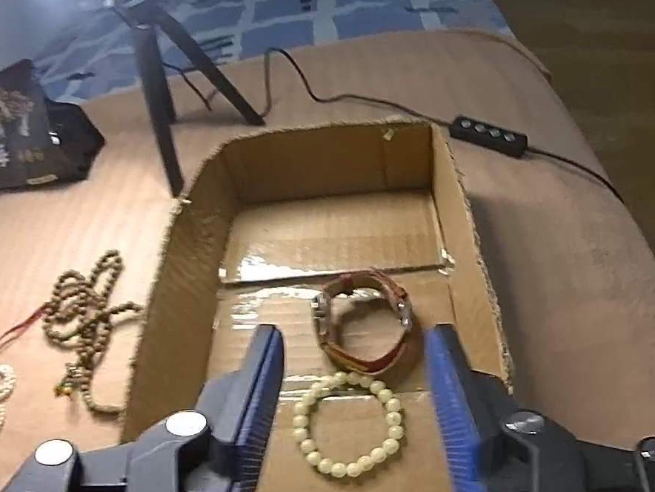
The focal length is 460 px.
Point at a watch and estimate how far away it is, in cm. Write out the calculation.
Position in the image: (354, 280)
Opposite edges: (328, 356), (398, 285)
Apparent span = sqrt((398 - 328)^2 + (356 - 285)^2) = 100 px
True span ≈ 5.8 cm
Depth = focal length * true span / apparent span = 460 * 5.8 / 100 = 26.7 cm
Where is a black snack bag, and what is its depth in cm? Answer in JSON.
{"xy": [12, 139], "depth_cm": 40.1}
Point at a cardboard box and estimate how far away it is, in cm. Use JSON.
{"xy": [280, 212], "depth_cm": 34.5}
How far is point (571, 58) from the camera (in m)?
1.116
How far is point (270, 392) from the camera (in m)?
0.091
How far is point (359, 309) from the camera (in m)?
0.279
